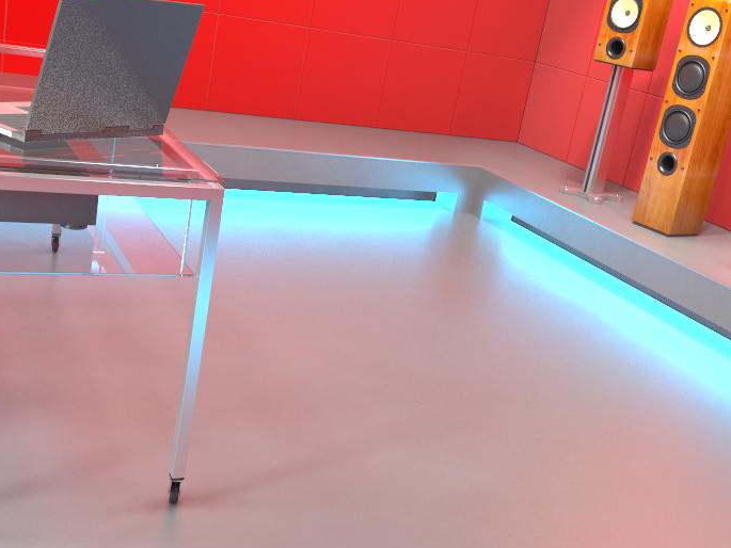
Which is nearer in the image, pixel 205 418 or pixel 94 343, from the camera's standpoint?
pixel 205 418

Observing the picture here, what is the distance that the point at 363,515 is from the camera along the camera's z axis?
203 centimetres

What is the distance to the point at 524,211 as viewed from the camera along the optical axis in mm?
4478

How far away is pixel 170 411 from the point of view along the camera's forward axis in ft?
7.59

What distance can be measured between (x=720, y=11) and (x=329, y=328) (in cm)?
212

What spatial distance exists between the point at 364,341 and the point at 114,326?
2.47 ft

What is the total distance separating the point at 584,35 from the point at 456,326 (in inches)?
108

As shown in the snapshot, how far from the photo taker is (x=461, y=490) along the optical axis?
220 cm

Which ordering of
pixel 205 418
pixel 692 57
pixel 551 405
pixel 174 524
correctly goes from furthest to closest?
pixel 692 57 > pixel 551 405 > pixel 205 418 > pixel 174 524

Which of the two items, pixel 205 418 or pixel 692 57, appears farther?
pixel 692 57

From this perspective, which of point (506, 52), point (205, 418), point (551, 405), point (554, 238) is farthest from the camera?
point (506, 52)

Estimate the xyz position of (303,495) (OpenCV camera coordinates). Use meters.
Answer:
(-0.13, 0.48, 2.06)

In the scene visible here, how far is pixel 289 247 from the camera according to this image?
375 cm

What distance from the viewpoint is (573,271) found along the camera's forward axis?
4.18m

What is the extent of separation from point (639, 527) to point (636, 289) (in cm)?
204

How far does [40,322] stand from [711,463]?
1.89 metres

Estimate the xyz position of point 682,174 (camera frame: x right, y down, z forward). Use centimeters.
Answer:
(133, -42, 394)

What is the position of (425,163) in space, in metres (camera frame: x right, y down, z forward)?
(0.30, -0.55, 4.66)

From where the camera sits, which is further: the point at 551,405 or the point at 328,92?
the point at 328,92

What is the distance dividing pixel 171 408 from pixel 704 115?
261 centimetres

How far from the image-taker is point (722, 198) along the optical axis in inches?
174

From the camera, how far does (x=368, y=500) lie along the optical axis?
209 cm

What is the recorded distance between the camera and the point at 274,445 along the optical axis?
7.37 ft
